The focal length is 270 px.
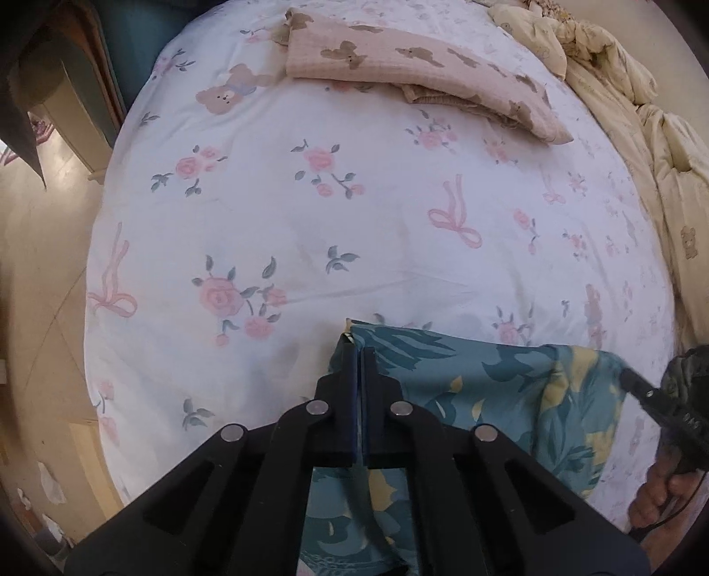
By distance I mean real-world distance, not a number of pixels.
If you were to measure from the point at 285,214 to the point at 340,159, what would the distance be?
0.06 metres

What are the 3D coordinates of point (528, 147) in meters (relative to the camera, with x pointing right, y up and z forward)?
(0.211, 0.181, 0.257)

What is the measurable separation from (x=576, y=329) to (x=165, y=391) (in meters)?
0.35

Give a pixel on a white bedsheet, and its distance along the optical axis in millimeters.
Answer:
(309,212), 171 millimeters

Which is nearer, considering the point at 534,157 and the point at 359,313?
the point at 359,313

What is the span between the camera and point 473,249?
20.0 cm

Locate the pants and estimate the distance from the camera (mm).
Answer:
[501,389], 148 mm

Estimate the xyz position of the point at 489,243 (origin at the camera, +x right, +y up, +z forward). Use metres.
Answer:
(0.108, 0.042, 0.206)

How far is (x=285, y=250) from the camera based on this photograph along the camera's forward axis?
6.38 inches

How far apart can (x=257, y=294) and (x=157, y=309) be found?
0.208 feet

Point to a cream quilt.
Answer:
(620, 97)

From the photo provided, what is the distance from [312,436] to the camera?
0.07 m

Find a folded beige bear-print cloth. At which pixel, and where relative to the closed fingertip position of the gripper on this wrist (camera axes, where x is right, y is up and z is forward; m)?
(412, 75), offset (0.050, 0.232, 0.059)

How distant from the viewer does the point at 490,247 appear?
20.6 cm

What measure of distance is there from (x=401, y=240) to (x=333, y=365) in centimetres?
9.4

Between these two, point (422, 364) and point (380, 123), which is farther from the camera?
point (380, 123)

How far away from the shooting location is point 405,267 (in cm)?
18.1

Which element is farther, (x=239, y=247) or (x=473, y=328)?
(x=473, y=328)

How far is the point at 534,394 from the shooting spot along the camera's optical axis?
6.24 inches

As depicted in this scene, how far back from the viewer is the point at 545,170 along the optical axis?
0.842ft

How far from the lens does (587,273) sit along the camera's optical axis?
0.793 feet
